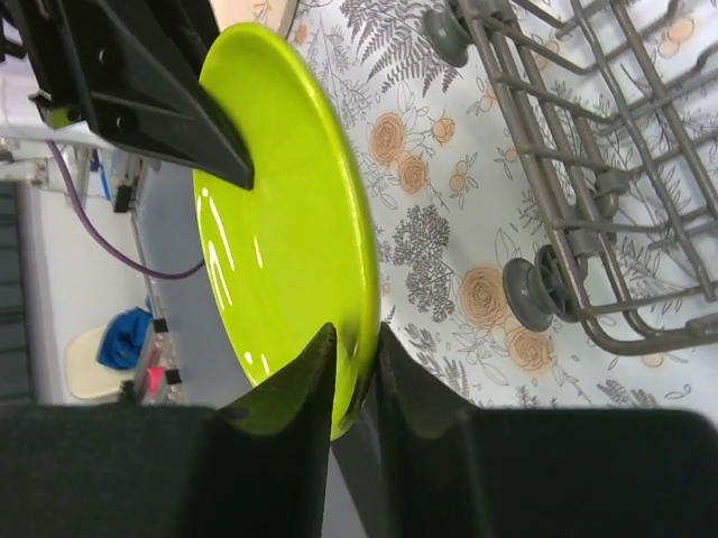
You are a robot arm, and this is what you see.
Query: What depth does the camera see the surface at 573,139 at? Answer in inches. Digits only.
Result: 9.2
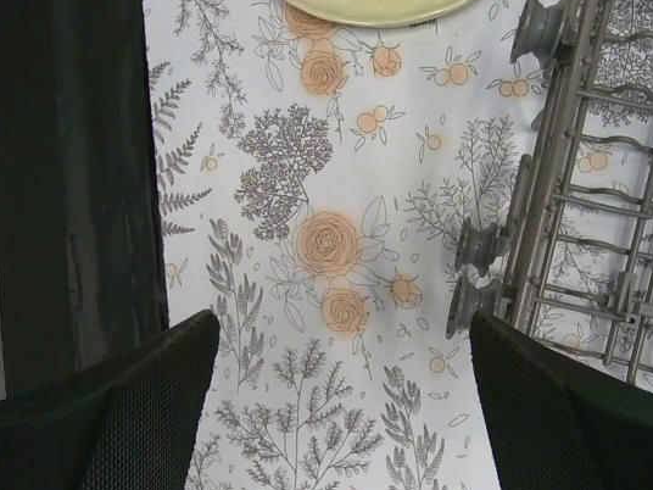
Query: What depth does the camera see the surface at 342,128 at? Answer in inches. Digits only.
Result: 11.6
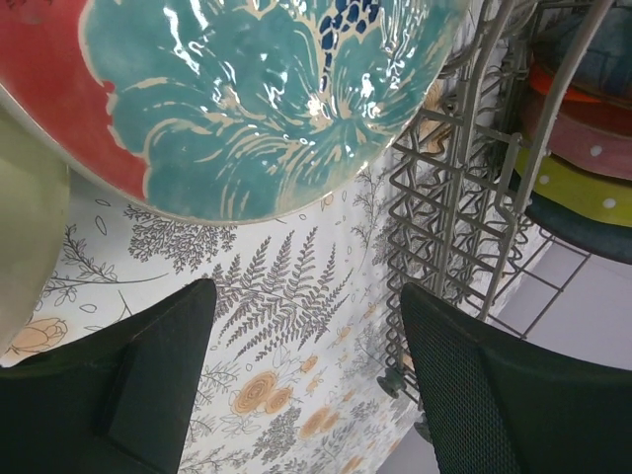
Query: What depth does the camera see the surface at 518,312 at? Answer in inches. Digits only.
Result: 34.8
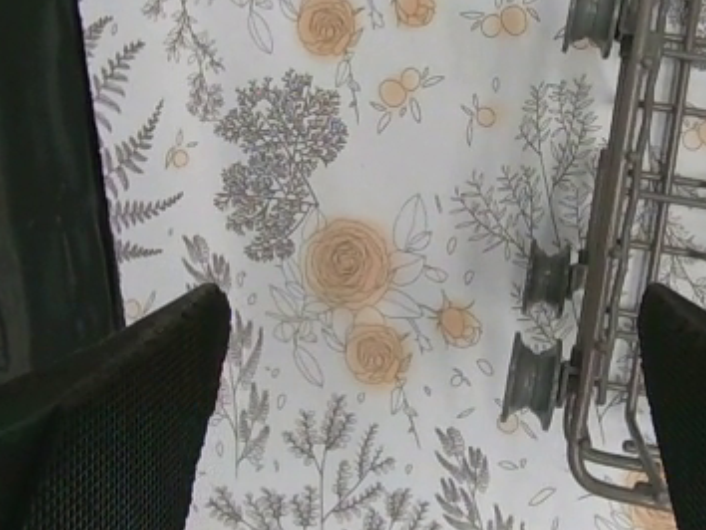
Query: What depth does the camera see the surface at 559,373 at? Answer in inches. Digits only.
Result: 9.4
